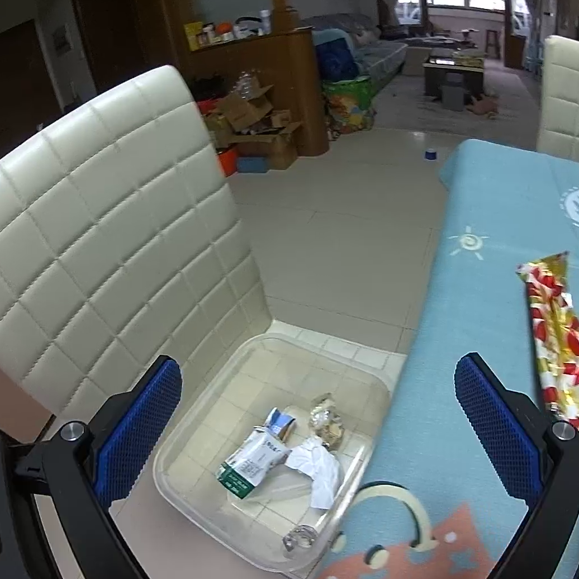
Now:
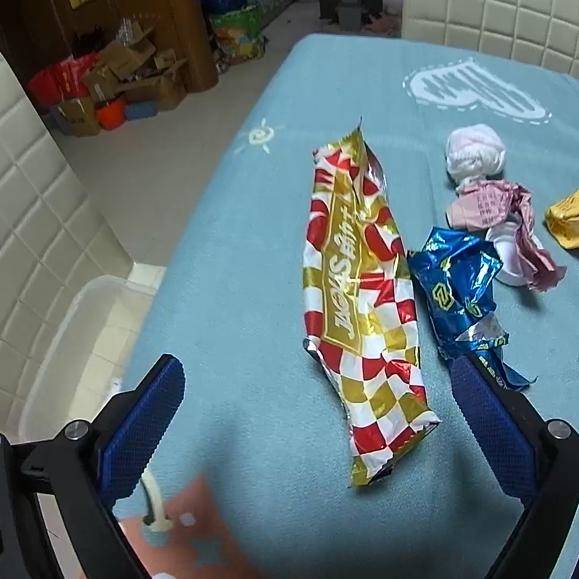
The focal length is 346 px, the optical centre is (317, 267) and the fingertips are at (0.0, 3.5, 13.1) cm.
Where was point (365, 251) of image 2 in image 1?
[562, 347]
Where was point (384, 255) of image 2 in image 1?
out of view
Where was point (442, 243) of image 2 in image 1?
out of view
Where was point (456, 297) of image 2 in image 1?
out of view
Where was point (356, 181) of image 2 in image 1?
[556, 296]
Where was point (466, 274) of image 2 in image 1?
out of view
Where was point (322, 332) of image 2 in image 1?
[556, 400]
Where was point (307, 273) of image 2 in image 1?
[541, 362]
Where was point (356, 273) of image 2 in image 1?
[560, 362]
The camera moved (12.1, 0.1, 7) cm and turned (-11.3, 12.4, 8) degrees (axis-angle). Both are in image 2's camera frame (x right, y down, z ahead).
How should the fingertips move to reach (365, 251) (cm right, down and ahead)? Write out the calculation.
Same point in image 1: (562, 347)
Lens distortion: too large to triangulate
Estimated depth ≈ 18.7 cm
Right of the camera = (x − centre x) × depth / focal length = (365 − 317) × 18.7 / 346 = 2.6 cm
Down from the camera = (y − centre y) × depth / focal length = (251 − 267) × 18.7 / 346 = -0.9 cm
Offset = (right, down, depth) − fingertips = (2.6, -0.9, 18.7) − (0.0, 3.5, 13.1) = (2.6, -4.4, 5.6) cm
Between the fingers? no
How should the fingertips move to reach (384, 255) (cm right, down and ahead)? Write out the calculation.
Same point in image 1: out of view, so can't triangulate
Estimated depth ≈ 17.8 cm
Right of the camera = (x − centre x) × depth / focal length = (384 − 317) × 17.8 / 346 = 3.4 cm
Down from the camera = (y − centre y) × depth / focal length = (255 − 267) × 17.8 / 346 = -0.6 cm
Offset = (right, down, depth) − fingertips = (3.4, -0.6, 17.8) − (0.0, 3.5, 13.1) = (3.4, -4.1, 4.7) cm
Between the fingers? no
